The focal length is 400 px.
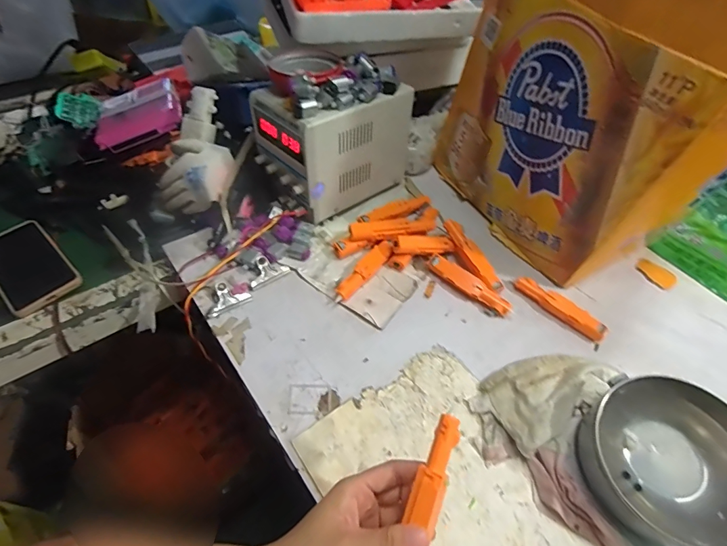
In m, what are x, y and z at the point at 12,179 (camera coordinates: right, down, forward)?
(-0.548, -0.145, 0.619)

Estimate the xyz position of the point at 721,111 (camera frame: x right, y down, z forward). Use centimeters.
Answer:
(30.7, -13.8, 33.9)

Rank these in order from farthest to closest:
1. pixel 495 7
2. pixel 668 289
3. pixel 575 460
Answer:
pixel 668 289
pixel 495 7
pixel 575 460

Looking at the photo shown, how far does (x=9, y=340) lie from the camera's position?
1.471ft

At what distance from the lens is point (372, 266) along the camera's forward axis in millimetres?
519

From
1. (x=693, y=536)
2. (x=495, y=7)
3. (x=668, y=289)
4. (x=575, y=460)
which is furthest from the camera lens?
(x=668, y=289)

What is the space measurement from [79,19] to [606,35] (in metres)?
2.005

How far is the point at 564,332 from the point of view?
0.505 m

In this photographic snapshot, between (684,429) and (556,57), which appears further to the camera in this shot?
(556,57)

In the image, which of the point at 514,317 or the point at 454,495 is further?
the point at 514,317

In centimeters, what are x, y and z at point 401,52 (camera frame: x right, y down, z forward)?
(6.2, -35.7, 64.3)

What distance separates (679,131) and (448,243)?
0.883 ft

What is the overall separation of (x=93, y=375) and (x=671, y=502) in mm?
972

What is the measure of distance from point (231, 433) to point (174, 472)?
0.124 meters

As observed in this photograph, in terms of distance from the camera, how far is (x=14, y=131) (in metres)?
0.687

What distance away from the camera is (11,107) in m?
0.723

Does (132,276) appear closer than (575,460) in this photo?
No

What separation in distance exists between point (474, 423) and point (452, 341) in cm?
9.8

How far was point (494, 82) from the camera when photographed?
507mm

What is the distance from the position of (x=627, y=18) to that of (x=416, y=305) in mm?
353

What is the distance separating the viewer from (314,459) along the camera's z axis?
38.7cm

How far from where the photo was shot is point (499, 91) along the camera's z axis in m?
0.497

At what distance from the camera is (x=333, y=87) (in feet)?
1.508
